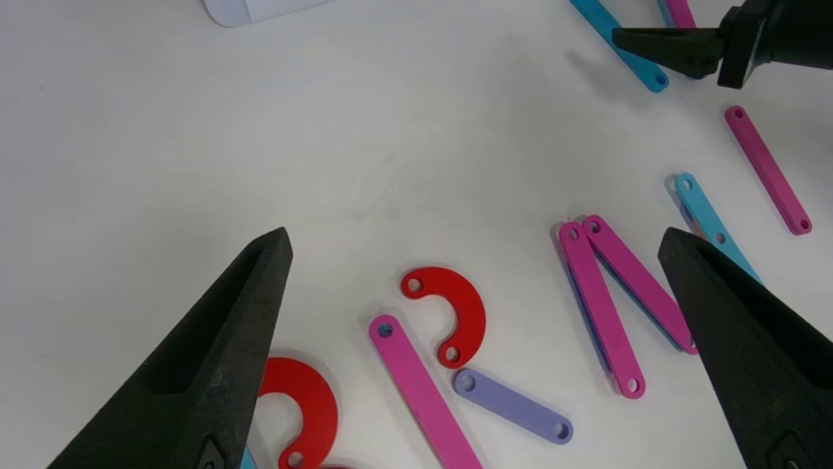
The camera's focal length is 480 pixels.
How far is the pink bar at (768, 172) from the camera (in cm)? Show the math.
Physical size ~ 12.5 cm
Opposite edges: (729, 108), (805, 234)
Size in pixels = sqrt((805 - 729)**2 + (234 - 108)**2) = 147 px
Depth = focal length * physical size / size in pixels = 480 * 12.5 / 147 = 40.8 cm
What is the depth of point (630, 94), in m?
0.399
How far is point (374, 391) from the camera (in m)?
0.291
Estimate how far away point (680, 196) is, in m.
0.377
